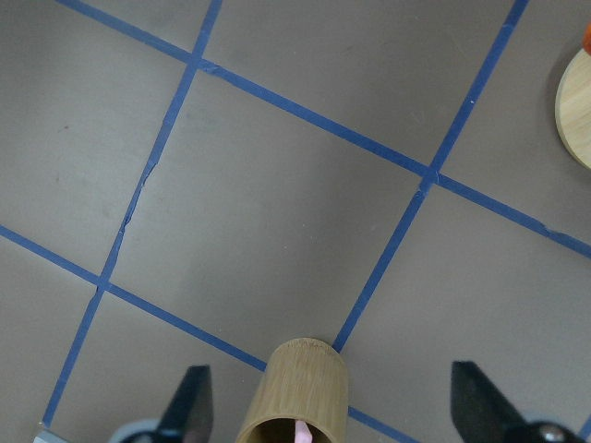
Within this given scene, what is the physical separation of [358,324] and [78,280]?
28.9 cm

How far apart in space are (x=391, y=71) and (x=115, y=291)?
0.34m

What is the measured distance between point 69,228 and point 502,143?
0.42 meters

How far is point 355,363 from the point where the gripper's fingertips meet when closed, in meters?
0.27

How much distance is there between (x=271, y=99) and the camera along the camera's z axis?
0.39 meters

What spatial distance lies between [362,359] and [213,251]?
0.586 ft

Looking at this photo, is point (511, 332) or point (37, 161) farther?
point (37, 161)

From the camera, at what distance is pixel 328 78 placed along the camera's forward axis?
0.38 metres

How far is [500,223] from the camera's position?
38.2cm

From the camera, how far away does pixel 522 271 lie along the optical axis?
386mm

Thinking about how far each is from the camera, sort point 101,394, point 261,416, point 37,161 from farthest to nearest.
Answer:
1. point 101,394
2. point 37,161
3. point 261,416

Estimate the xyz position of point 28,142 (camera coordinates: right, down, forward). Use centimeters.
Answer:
(-26.8, -7.9, 42.7)

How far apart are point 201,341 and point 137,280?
0.09 meters

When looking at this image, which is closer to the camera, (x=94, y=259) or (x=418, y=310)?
(x=418, y=310)

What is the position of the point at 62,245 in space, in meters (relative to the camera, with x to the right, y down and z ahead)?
(-0.240, 0.024, 0.439)

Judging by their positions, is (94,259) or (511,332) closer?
(511,332)

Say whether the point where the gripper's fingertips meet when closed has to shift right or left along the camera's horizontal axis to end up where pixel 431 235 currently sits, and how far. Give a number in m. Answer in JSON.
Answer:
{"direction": "right", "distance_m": 0.110}

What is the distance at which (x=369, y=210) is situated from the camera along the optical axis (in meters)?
0.40

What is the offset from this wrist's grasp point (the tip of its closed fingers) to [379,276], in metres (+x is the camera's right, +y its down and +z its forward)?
(0.065, -0.006, 0.243)

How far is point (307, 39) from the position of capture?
0.38 meters

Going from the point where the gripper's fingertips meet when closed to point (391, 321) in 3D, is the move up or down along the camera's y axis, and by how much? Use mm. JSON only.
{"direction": "down", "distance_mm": 37}

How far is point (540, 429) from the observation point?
10.4 centimetres

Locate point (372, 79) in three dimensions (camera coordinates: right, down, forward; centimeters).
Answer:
(6.6, -12.5, 37.7)

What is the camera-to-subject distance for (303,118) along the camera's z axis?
1.279ft

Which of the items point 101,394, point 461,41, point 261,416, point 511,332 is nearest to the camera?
point 261,416

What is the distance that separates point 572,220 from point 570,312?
8.4 cm

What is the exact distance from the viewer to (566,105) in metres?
0.35
